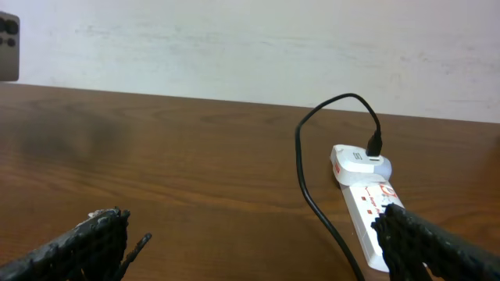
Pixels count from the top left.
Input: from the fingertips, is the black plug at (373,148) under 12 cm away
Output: No
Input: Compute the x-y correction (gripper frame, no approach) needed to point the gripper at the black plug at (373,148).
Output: 16.6 cm to the right, then 7.9 cm down
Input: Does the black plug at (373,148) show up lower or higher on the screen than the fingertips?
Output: Higher
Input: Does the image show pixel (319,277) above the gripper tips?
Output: No
